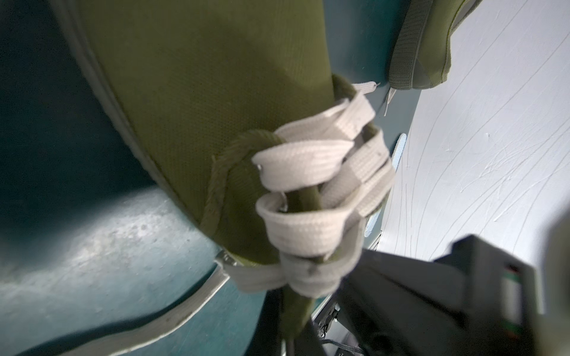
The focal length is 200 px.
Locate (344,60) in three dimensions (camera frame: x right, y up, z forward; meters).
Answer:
(0.058, 0.098, 0.186)

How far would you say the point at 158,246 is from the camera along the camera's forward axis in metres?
0.106

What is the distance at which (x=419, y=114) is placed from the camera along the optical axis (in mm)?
532

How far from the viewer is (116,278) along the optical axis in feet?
0.314

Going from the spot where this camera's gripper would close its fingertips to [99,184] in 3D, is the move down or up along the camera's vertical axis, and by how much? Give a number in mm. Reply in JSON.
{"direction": "up", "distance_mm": 46}

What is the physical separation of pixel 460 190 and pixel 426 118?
191 mm

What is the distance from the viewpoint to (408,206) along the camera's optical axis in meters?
0.591

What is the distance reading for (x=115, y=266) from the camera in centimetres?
9.3

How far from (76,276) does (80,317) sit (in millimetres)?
21

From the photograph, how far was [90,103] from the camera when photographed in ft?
0.235

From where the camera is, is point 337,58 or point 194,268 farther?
point 337,58

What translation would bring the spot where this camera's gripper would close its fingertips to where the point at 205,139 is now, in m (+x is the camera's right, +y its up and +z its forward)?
(-0.028, 0.062, -0.023)

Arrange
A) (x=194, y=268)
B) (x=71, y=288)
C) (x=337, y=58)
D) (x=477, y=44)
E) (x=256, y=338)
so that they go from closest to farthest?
1. (x=256, y=338)
2. (x=71, y=288)
3. (x=194, y=268)
4. (x=337, y=58)
5. (x=477, y=44)

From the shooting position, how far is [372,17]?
0.201 meters

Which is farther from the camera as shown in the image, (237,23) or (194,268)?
(194,268)

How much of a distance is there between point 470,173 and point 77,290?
0.689 metres

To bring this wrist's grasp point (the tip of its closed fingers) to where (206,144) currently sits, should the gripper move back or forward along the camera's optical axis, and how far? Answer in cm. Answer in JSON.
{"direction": "back", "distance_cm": 2.3}

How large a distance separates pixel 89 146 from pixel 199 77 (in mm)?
50

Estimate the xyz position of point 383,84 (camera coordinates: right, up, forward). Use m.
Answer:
(0.142, 0.116, 0.278)

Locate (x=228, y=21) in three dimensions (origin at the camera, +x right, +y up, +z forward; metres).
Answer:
(-0.018, 0.048, 0.067)

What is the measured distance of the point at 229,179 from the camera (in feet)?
0.244

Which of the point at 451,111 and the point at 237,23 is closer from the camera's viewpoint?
the point at 237,23

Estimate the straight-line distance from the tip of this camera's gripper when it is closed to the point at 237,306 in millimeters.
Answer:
108

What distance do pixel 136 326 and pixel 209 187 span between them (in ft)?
0.323

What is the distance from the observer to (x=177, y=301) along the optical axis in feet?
0.415

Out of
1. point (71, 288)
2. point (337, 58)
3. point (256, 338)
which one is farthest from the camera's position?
point (337, 58)

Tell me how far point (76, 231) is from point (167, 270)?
0.049m
